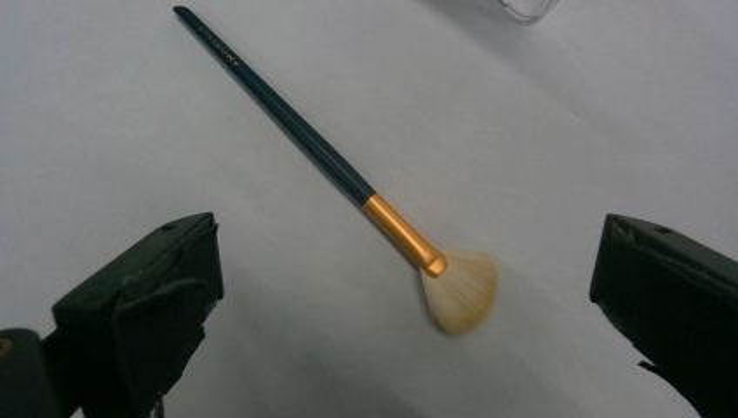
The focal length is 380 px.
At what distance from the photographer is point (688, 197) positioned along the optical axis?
0.141 meters

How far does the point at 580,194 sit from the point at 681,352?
0.083 m

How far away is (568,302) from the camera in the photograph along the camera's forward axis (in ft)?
0.439

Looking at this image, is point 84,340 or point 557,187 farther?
point 557,187

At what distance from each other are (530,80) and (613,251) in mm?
91

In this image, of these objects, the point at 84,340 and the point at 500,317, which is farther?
the point at 500,317

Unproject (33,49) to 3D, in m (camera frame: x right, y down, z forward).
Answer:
(-0.133, -0.063, 0.150)

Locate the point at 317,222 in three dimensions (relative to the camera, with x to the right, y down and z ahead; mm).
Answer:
(-18, 5, 138)

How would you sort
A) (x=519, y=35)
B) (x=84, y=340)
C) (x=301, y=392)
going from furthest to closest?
(x=519, y=35) → (x=301, y=392) → (x=84, y=340)

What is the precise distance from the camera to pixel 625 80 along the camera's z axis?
148 mm

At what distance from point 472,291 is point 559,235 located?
0.133ft

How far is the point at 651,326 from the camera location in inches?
2.86

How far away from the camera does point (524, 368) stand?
0.130 meters

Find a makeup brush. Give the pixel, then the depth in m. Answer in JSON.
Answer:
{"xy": [348, 178], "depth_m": 0.136}

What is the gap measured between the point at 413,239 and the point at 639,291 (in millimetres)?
69

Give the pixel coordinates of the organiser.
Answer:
[528,7]

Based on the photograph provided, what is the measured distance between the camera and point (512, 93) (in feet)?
0.483

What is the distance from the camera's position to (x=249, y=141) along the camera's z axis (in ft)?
0.471

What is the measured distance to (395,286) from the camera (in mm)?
134
